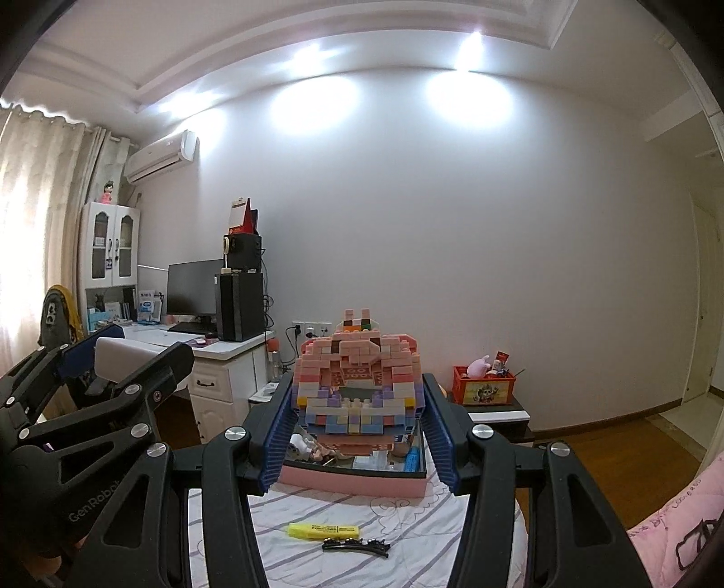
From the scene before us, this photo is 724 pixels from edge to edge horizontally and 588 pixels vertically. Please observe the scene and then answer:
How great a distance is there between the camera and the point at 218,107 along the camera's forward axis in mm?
1631

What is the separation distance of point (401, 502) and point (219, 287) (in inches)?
52.05

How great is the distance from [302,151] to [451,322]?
139.1 cm

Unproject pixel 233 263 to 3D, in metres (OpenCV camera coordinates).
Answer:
(-0.661, -0.247, 1.386)

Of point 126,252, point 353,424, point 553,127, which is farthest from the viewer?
point 126,252

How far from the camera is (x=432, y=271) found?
1.504m

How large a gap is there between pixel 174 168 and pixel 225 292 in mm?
1406

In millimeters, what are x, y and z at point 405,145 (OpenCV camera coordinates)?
(296, -986, 1449)

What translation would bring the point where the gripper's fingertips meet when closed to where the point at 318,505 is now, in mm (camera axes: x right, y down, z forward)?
(-61, 278, 236)

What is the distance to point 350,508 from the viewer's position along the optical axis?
0.363 metres

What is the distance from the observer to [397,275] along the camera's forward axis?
1.537 metres

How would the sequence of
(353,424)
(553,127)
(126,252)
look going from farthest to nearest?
(126,252), (553,127), (353,424)

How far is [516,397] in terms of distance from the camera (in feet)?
4.877

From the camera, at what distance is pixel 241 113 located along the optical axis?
160.0cm

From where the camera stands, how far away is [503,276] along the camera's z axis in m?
1.440

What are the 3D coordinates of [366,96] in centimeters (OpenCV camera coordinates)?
(6.6, -140.4, 144.5)

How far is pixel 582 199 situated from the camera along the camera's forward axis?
1281 millimetres

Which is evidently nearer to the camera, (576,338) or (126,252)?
(576,338)

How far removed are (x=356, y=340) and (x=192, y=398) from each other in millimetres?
1485

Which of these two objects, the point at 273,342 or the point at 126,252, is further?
the point at 126,252

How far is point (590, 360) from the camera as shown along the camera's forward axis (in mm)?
1374

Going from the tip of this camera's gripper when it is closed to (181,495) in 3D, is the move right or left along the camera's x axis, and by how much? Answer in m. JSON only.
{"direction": "left", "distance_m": 0.051}

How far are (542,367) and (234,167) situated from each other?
245.2cm

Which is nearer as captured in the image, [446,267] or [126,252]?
[446,267]

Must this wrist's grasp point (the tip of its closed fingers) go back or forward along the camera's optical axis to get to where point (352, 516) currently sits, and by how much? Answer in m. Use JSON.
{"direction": "forward", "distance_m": 0.215}

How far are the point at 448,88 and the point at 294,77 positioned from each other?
3.571ft

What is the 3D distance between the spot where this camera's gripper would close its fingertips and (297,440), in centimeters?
43.5
